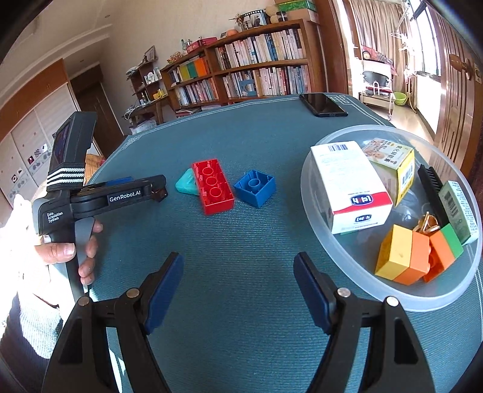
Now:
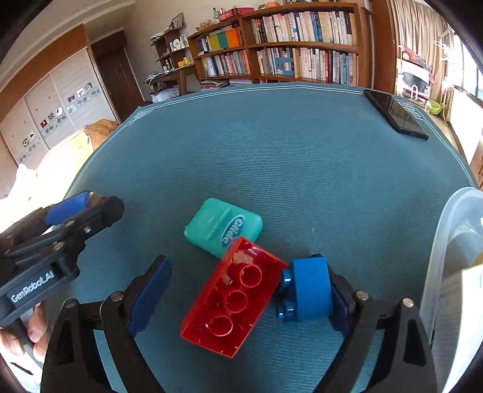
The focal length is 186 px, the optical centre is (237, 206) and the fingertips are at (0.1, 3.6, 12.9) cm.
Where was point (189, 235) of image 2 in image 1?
[179, 186]
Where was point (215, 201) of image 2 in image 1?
[191, 169]
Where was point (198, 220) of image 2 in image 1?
[183, 178]
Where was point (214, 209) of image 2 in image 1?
[191, 172]
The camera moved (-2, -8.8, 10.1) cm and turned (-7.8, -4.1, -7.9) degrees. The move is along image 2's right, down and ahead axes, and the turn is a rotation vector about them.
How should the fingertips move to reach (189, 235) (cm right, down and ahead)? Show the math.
Match in image 1: (179, 186)
Lens distortion: small
With the camera's turn undone = (179, 186) rotated by (7.8, 4.1, 7.9) degrees = (197, 154)
Shift in y = 154 - 235 = -81 px
Pixels from centre = 154 - 206 = -52 px
Depth = (focal length * move down - pixels from centre * move ahead) / shift = (186 * (-8.8) - (-52) * 10.1) / (-81) = (-1636.8 - (-525.2)) / (-81) = -1111.6 / (-81) = 13.7 cm
Right of the camera = (x - centre x) * depth / focal length = (189 - 237) * 13.7 / 186 = -3.5 cm
Down from the camera = (y - centre y) * depth / focal length = (235 - 206) * 13.7 / 186 = 2.1 cm
From the fingertips = (right, down, depth) - fingertips = (-3.5, 2.1, 13.7) - (0.1, 3.6, 12.9) = (-3.6, -1.5, 0.8) cm
Is that point where the fingertips would close? maybe
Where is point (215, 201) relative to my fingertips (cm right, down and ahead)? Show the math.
Match in image 1: (191, 169)
Lens distortion: small
With the camera's turn undone = (191, 169) rotated by (7.8, 4.1, 7.9) degrees = (211, 137)
Shift in y = 137 - 201 = -64 px
Pixels from centre = 137 - 206 = -69 px
Depth = (focal length * move down - pixels from centre * move ahead) / shift = (186 * (-8.8) - (-69) * 10.1) / (-64) = (-1636.8 - (-696.9)) / (-64) = -939.9 / (-64) = 14.7 cm
Right of the camera = (x - centre x) * depth / focal length = (215 - 237) * 14.7 / 186 = -1.7 cm
Down from the camera = (y - centre y) * depth / focal length = (201 - 206) * 14.7 / 186 = -0.4 cm
From the fingertips = (right, down, depth) - fingertips = (-1.7, -0.4, 14.7) - (0.1, 3.6, 12.9) = (-1.8, -4.0, 1.8) cm
Is that point where the fingertips would close? no
